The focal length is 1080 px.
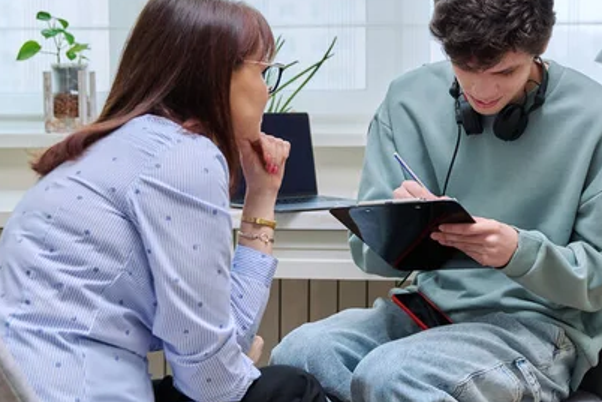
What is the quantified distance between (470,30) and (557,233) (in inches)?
13.9

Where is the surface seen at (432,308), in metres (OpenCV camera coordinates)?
(0.22, 0.18, 1.80)

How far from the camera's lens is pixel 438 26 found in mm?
1665

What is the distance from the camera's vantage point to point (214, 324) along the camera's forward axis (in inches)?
50.6

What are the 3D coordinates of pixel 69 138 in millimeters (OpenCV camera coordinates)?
(-291, -78, 1359)

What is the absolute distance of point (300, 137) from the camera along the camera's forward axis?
7.40ft

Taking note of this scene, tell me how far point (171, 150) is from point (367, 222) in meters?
0.43

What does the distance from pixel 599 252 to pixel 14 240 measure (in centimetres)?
90

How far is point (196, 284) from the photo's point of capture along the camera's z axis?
1259mm

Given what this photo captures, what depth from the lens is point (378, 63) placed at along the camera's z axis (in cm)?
276

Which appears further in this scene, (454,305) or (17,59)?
(17,59)

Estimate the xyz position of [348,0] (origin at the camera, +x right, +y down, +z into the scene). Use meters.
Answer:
(0.12, -0.51, 2.73)

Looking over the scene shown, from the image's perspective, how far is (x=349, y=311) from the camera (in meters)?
1.91

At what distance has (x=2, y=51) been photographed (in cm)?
284

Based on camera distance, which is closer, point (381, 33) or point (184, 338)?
point (184, 338)

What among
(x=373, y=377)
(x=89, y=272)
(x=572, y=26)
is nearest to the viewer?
(x=89, y=272)

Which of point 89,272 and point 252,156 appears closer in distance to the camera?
point 89,272

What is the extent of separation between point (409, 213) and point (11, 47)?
1.64 metres

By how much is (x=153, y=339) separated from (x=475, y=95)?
693 millimetres

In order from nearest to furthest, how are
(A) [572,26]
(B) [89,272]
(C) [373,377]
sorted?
1. (B) [89,272]
2. (C) [373,377]
3. (A) [572,26]

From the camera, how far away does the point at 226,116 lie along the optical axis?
1.39 m

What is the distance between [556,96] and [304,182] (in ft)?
2.27

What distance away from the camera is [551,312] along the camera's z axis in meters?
1.72
